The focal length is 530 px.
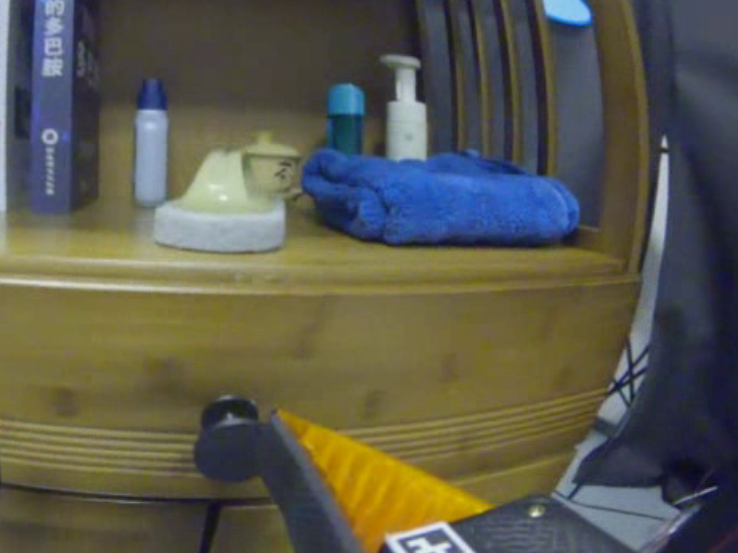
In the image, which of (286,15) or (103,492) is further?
(286,15)

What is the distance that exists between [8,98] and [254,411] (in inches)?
13.69

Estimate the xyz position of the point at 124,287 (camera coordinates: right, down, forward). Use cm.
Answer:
(-10.5, 0.7, 21.0)

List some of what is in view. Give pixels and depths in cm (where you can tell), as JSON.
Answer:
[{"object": "round grey coaster", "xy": [218, 230], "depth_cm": 26.1}, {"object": "countertop", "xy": [53, 246]}, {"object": "teal-capped bottle", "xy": [344, 117], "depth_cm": 50.7}, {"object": "small white bottle", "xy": [151, 145], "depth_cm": 43.5}]

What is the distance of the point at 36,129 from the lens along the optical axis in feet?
1.108

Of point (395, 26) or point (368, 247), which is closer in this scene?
point (368, 247)

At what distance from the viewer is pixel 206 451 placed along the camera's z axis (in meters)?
0.207

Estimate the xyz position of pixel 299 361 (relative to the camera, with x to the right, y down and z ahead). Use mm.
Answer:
(-31, 46, 248)

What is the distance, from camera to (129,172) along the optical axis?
51.3cm

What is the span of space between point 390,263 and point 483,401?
0.110m

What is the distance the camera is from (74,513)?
0.228 meters

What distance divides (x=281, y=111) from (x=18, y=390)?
0.466 meters

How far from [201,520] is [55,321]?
0.504 feet

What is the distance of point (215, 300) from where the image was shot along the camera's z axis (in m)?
0.225

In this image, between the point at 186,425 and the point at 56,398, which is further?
the point at 186,425

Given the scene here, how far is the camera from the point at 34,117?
335mm

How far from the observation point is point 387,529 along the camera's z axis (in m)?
0.101

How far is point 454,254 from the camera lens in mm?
324
